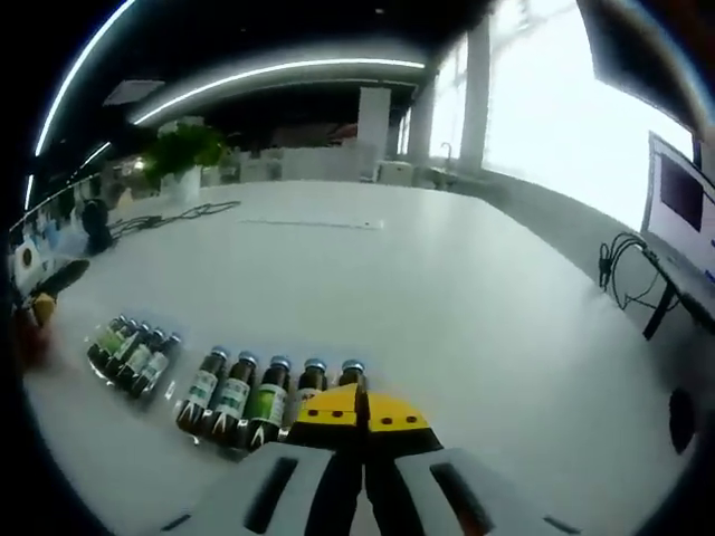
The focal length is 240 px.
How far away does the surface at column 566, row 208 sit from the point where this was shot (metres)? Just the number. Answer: 0.808
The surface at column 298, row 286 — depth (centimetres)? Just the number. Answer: 25.1
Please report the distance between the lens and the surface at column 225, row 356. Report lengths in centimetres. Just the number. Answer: 14.6
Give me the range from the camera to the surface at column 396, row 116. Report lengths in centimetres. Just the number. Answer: 404.3
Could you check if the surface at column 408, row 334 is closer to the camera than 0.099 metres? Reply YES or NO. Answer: NO
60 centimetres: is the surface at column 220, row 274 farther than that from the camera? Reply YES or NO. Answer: NO
